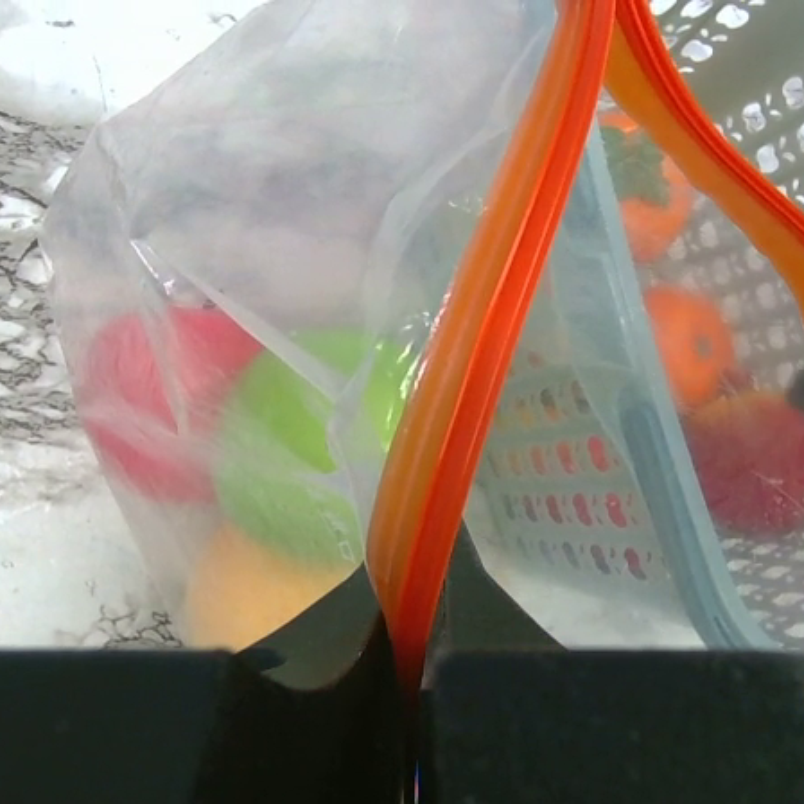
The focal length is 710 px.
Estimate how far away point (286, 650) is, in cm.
7.7
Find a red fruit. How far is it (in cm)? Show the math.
Pixel: (157, 377)
Opposite edges: (131, 484), (186, 309)
Span in pixels = √((186 − 131)² + (484 − 309)²) = 183 px
Actual span ≈ 7.9 cm
Distance = focal length × actual span / span in pixels = 710 × 7.9 / 183 = 30.7 cm
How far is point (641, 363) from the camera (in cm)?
21.4
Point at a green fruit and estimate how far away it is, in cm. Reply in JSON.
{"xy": [280, 485], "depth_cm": 30.3}
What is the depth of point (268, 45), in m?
0.338
